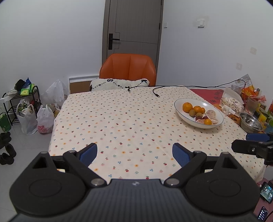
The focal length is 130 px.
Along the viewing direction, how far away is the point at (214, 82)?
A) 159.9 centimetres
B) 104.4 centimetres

B

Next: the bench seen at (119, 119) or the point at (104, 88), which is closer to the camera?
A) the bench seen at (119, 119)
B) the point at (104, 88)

A

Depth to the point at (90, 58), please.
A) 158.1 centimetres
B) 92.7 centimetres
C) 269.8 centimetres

A

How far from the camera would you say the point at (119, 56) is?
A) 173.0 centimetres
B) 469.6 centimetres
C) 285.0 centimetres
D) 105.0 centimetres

D

